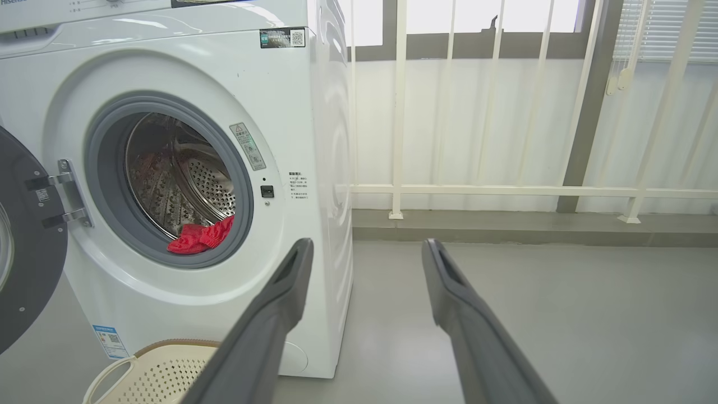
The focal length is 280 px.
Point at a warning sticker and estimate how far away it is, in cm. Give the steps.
Pixel: (238, 128)
Endpoints: (236, 124), (261, 169)
Size in the image = sqrt((261 - 236)^2 + (169 - 124)^2) = 51 px
Actual size: about 8.3 cm
Depth = focal length * actual size / size in the image = 280 * 8.3 / 51 = 45.6 cm
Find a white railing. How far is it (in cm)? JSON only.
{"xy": [636, 192], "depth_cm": 120.0}
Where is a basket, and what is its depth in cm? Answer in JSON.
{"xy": [168, 363], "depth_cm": 57.3}
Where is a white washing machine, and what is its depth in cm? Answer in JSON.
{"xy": [173, 100], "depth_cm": 44.6}
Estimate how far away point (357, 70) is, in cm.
118.9
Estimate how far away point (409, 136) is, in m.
1.27
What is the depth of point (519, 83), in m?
1.19
